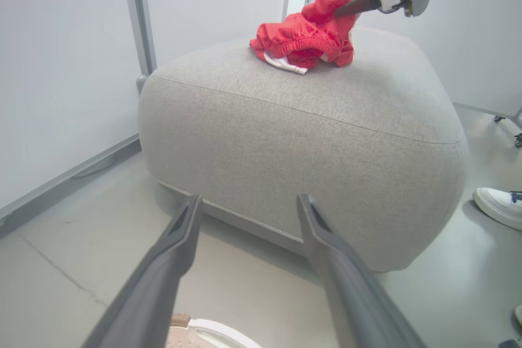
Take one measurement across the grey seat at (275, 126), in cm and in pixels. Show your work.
Physical size ≈ 52.3 cm
Opposite edges: (140, 93), (466, 173)
Size in the image = √((466 - 140)² + (173 - 93)²) = 336 px
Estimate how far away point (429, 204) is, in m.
0.295
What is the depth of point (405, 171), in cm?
28.6
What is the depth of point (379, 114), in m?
0.300
